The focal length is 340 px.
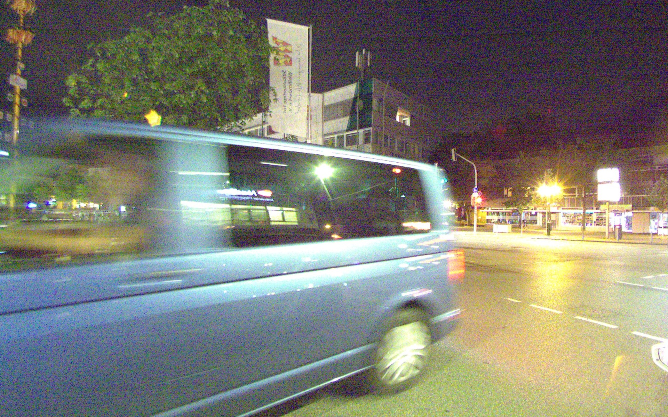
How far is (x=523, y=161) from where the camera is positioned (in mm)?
42263

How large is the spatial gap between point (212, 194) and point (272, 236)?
1.58 feet

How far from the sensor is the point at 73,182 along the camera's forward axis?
58.1 inches

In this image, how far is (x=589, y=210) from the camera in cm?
4600

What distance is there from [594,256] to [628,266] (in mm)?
2862

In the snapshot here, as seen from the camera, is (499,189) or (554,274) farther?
(499,189)

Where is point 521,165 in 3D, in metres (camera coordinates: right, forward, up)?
(23.60, 43.76, 5.57)

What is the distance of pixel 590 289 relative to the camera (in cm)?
682

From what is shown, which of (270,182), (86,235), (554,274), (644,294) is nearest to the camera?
(86,235)

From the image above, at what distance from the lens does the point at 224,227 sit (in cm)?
215

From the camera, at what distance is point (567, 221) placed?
156 ft

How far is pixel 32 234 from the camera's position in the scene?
1.37m

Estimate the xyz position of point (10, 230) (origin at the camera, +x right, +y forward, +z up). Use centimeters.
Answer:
(-127, 133, -7)

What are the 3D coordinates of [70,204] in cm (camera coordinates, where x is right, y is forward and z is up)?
(-112, 144, 3)

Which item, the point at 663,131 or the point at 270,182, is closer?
the point at 270,182

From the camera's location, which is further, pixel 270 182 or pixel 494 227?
pixel 494 227

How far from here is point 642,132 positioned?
46528 millimetres

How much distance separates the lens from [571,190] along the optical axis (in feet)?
154

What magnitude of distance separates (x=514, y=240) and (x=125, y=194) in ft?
70.5

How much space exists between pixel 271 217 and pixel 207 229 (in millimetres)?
376

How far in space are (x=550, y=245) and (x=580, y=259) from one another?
6.26 m

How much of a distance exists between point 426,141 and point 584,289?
43198 millimetres

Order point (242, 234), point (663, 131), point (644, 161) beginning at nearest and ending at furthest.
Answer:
point (242, 234)
point (644, 161)
point (663, 131)
